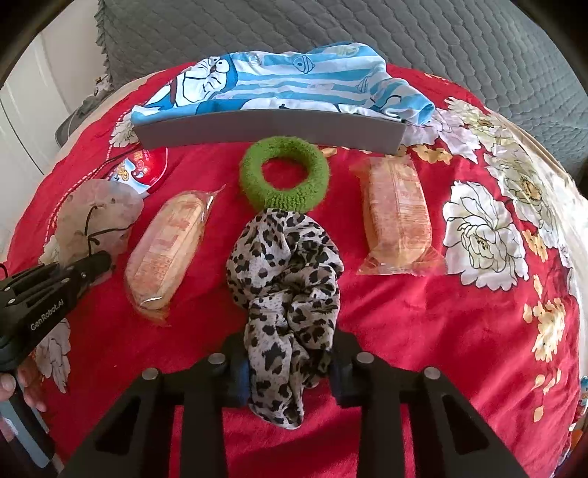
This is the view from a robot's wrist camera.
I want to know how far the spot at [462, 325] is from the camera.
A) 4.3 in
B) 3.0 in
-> A
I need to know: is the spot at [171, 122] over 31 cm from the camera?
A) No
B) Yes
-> A
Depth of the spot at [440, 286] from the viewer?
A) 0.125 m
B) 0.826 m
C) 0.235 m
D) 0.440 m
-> A
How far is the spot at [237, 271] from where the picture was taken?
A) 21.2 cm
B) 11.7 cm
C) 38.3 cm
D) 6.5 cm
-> B
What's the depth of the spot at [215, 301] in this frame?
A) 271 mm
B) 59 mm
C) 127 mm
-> C
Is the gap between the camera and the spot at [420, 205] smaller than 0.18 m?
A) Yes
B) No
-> A
